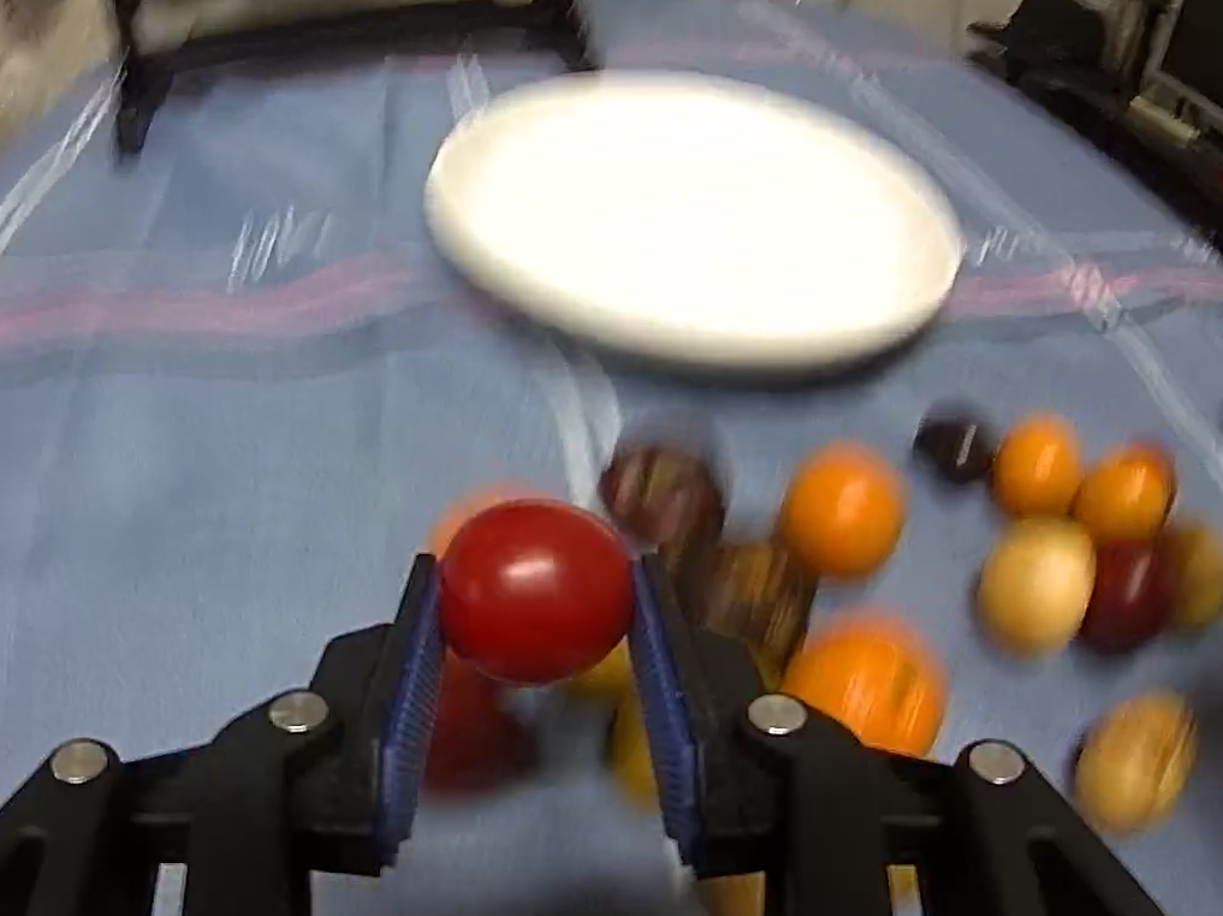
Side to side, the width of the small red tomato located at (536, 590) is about 29 mm.
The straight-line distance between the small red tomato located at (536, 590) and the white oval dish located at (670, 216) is 292 mm.
